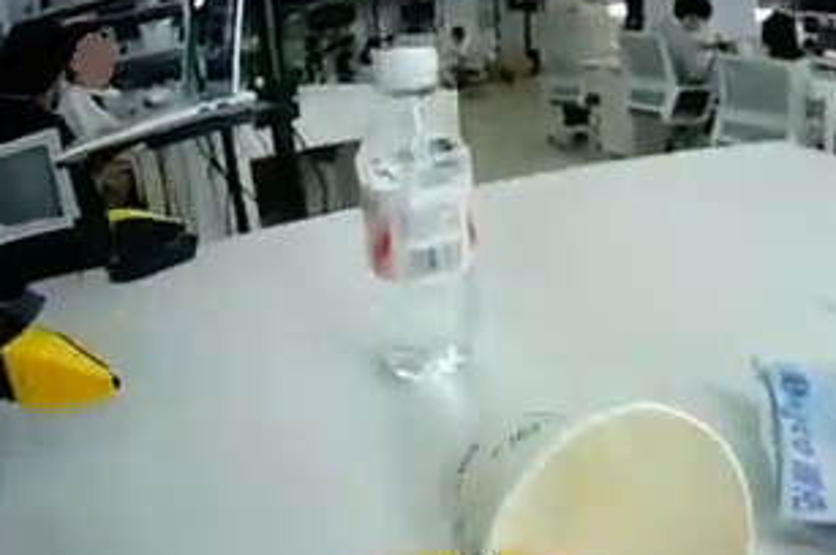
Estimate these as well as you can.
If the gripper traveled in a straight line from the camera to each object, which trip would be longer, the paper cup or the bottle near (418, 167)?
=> the bottle
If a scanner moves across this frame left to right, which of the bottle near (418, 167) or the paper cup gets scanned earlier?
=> the bottle
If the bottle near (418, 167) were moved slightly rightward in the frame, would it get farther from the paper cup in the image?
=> no
